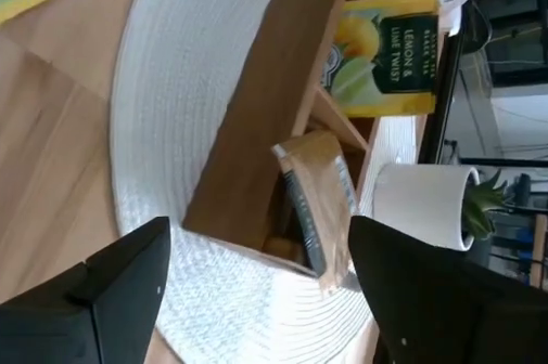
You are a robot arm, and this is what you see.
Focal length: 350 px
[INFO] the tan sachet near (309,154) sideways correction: Right: 2.4 cm
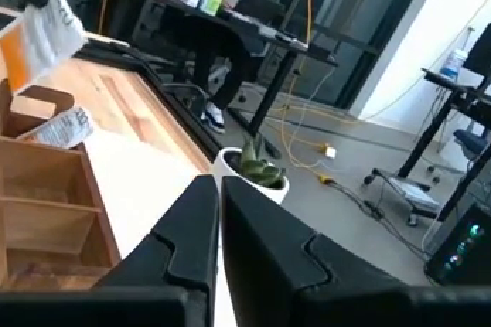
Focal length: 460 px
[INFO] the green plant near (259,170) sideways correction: Right: 6.5 cm
